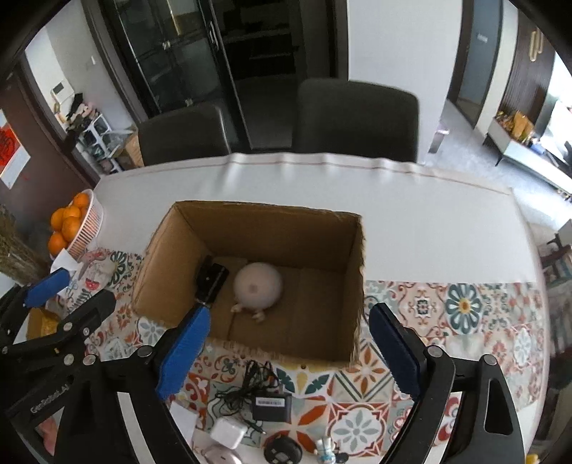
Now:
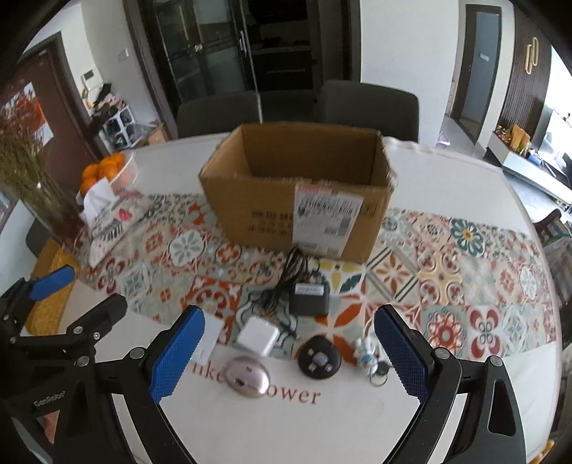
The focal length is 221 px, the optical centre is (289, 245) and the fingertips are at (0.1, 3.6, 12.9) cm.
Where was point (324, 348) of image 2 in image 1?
[285, 450]
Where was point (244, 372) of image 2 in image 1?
[220, 460]
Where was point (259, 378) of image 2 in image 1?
[233, 461]
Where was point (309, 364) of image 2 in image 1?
[273, 459]
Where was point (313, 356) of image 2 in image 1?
[275, 454]
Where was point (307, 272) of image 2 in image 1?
[271, 373]
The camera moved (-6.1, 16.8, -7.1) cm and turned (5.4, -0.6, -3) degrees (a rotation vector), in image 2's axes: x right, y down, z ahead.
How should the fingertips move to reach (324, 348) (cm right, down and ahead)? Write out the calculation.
Same point in image 1: (285, 450)
Lens distortion: too large to triangulate
Depth ~ 24.7 cm
Right of the camera ~ 4.3 cm
Down from the camera ~ 12.6 cm
Offset = (right, down, depth) - fingertips = (4.3, 12.6, 24.7) - (0.1, 3.6, 12.9) = (4.2, 9.0, 11.8) cm
Between the fingers? no
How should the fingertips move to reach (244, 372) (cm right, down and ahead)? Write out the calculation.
Same point in image 1: (220, 460)
Lens distortion: too large to triangulate
Depth ~ 23.4 cm
Right of the camera ~ -5.4 cm
Down from the camera ~ 15.6 cm
Offset = (right, down, depth) - fingertips = (-5.4, 15.6, 23.4) - (0.1, 3.6, 12.9) = (-5.5, 12.0, 10.5) cm
Between the fingers? no
